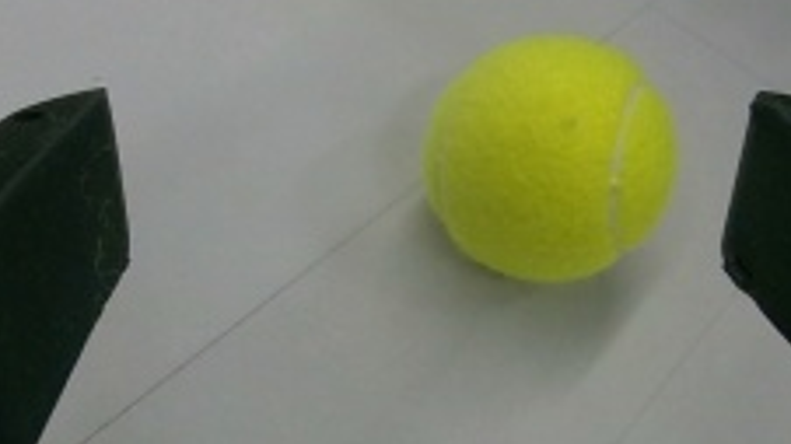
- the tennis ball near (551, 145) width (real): 2.4 inches
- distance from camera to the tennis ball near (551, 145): 7.0 inches
